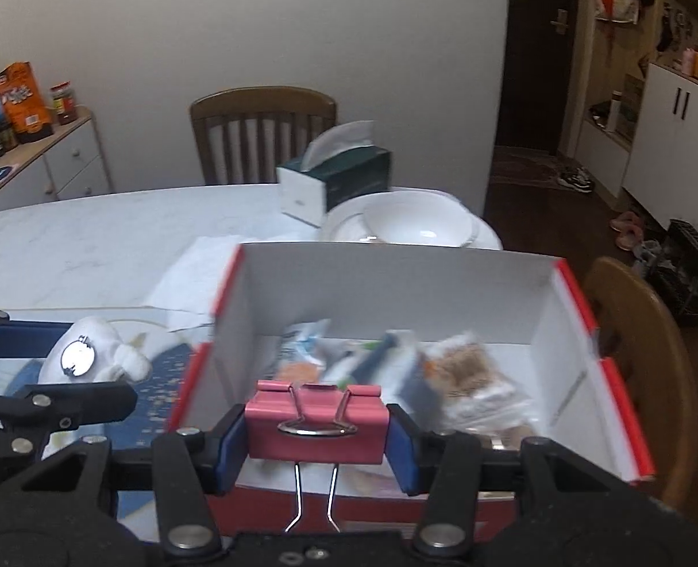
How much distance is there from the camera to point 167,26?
1.007 meters

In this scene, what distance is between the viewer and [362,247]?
348mm

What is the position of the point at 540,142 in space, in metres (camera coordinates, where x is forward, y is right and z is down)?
(2.819, 1.415, -1.049)

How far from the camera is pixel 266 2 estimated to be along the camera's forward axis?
0.994 m

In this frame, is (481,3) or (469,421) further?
(481,3)

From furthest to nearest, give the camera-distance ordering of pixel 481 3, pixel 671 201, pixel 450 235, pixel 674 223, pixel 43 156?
1. pixel 671 201
2. pixel 674 223
3. pixel 481 3
4. pixel 43 156
5. pixel 450 235

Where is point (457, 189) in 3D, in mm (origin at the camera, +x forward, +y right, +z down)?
(1384, 365, -316)

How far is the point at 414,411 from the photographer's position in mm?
259

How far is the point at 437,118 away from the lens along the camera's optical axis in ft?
4.029

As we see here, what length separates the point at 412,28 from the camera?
3.461 ft

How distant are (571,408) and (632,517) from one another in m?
0.278

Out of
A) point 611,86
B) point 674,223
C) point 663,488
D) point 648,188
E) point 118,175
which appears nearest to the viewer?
point 663,488

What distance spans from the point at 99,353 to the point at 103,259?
0.432 metres

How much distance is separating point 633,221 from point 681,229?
0.537 meters

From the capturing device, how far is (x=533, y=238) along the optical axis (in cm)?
197.8

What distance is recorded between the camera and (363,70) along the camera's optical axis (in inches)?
44.83

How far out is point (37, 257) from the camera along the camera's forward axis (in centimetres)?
53.7

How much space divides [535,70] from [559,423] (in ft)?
9.528

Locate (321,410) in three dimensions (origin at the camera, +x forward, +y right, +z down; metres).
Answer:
(0.131, -0.008, 0.040)

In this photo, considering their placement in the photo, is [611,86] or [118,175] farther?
[611,86]

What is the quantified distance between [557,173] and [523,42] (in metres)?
0.921

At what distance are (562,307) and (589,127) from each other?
278.7 centimetres

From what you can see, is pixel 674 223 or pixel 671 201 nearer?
pixel 674 223
